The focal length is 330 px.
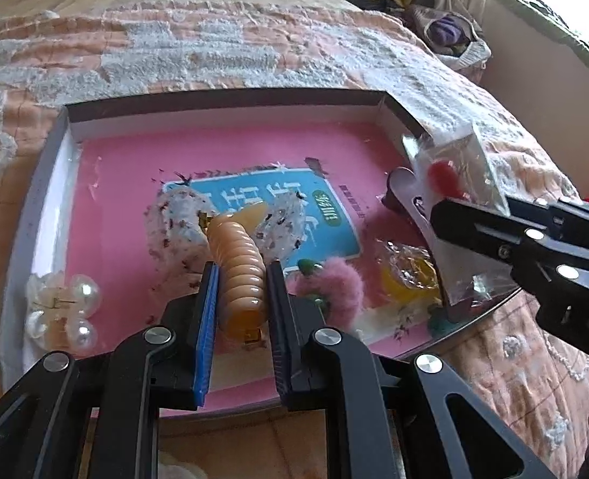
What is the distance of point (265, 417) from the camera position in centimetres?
14.8

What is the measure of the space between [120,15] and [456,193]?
0.53 meters

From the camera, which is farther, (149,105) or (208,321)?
(149,105)

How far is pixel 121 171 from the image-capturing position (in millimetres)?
217

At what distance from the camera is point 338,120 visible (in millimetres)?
302

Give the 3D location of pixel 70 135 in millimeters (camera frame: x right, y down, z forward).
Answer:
(-175, -78, 207)

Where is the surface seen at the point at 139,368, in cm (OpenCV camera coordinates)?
(-3.4, 3.1, 6.6)

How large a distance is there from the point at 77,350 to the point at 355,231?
0.604 ft

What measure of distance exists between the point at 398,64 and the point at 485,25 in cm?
143.4

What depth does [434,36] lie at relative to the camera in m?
1.17

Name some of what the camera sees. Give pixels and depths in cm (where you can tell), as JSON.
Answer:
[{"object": "yellow packet", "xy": [408, 271], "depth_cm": 20.1}, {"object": "shallow box", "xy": [220, 101], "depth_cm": 25.2}, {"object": "speckled clear packet", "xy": [177, 222]}, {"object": "peach ribbed hair clip", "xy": [239, 249], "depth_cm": 12.5}, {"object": "pearl hair clip", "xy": [64, 314], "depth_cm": 12.6}]

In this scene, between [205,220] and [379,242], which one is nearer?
[205,220]

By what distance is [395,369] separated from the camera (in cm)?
8.0

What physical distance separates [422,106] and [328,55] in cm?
15.3

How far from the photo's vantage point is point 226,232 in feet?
0.45

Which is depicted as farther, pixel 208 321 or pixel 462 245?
pixel 462 245

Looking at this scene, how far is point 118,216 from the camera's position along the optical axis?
194mm

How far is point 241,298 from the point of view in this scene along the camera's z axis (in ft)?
0.35
